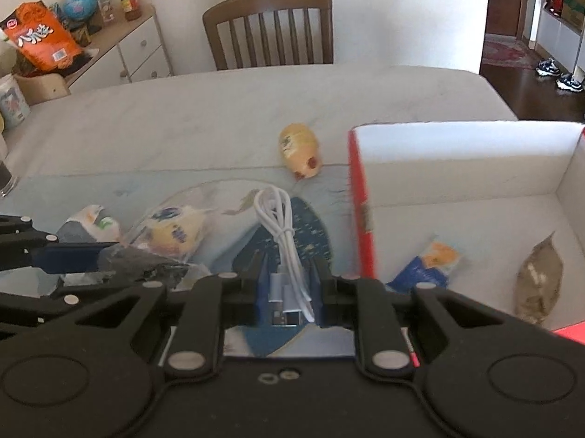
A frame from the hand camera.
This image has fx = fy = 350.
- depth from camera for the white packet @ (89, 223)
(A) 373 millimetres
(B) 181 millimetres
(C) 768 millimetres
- A
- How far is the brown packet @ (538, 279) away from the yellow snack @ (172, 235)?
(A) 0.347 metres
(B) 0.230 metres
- A
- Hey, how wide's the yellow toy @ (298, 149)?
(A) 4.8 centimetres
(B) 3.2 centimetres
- A
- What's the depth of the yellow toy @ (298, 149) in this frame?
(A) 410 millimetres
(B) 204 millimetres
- A
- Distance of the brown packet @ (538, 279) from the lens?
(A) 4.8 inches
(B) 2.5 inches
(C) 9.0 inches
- C
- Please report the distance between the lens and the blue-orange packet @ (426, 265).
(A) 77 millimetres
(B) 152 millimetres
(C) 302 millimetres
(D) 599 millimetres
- C
